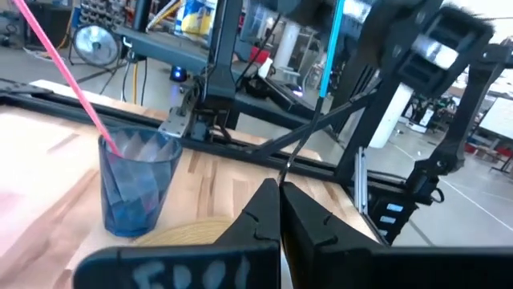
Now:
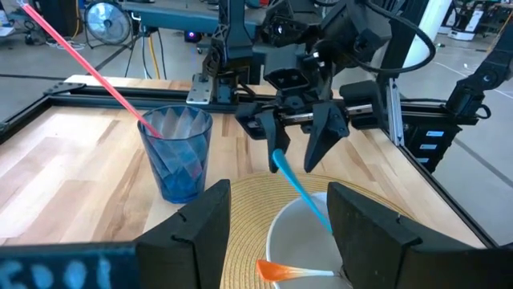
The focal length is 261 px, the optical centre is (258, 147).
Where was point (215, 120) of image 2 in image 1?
[184, 153]
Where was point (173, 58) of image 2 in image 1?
[154, 90]
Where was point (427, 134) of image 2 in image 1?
[388, 207]
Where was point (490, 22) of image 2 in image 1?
[439, 122]
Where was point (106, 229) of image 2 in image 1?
[19, 256]
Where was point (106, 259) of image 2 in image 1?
on the gripper
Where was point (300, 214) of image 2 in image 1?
hidden
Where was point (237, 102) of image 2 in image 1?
[210, 141]
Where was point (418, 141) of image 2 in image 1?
[379, 212]
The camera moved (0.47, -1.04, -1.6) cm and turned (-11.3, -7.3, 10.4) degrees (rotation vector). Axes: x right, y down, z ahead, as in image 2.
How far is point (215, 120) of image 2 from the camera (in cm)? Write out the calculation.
In image 1: (184, 153)
Lens distortion: small
With the camera's turn undone = (184, 153) rotated by (11.3, 7.3, -10.4) degrees = (216, 112)
Parallax in y = 112 - 120 = -8 px, too small to triangulate
Depth ≈ 55.8 cm
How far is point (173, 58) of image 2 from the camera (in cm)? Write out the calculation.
In image 1: (154, 90)
Lens distortion: small
With the camera's turn undone = (154, 90) rotated by (11.3, 7.3, -10.4) degrees = (173, 55)
Parallax in y = 55 - 58 = -3 px, too small to triangulate
Depth ≈ 315.8 cm
